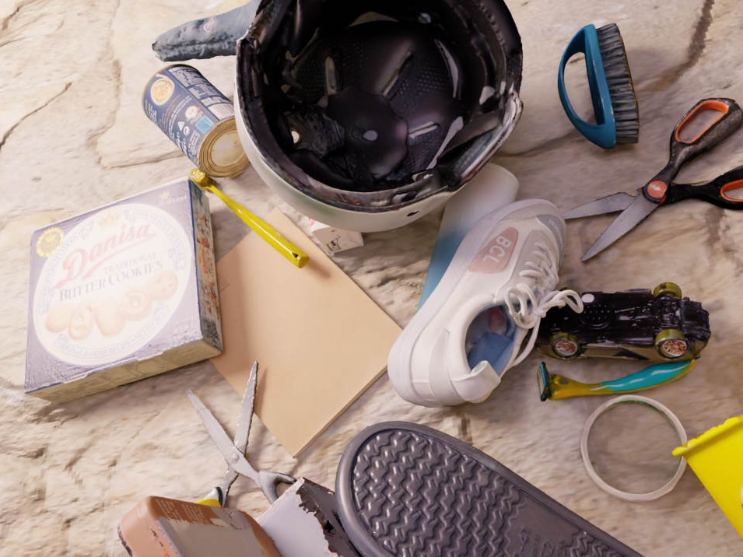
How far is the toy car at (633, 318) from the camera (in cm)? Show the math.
Opposite edges: (538, 332), (708, 319)
True span parallel to the image plane: about 14.6 cm
Span in the image = sqrt((708 - 538)^2 + (332 - 319)^2) = 170 px
Focal length: about 710 px
Depth = focal length * true span / span in the image = 710 * 14.6 / 170 = 61.0 cm
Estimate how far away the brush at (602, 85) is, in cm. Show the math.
Opposite edges: (583, 27), (610, 149)
True span parallel to the image plane: about 12.5 cm
Span in the image = sqrt((610 - 583)^2 + (149 - 27)^2) = 125 px
Depth = focal length * true span / span in the image = 710 * 12.5 / 125 = 71.0 cm
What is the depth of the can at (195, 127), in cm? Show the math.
Opposite edges: (153, 74), (246, 167)
True span parallel to the image plane: about 13.9 cm
Span in the image = sqrt((246 - 153)^2 + (167 - 74)^2) = 132 px
Depth = focal length * true span / span in the image = 710 * 13.9 / 132 = 74.8 cm
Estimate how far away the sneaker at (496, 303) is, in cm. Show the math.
Opposite edges: (395, 390), (566, 232)
True span parallel to the image plane: about 18.7 cm
Span in the image = sqrt((566 - 395)^2 + (390 - 232)^2) = 233 px
Depth = focal length * true span / span in the image = 710 * 18.7 / 233 = 57.0 cm
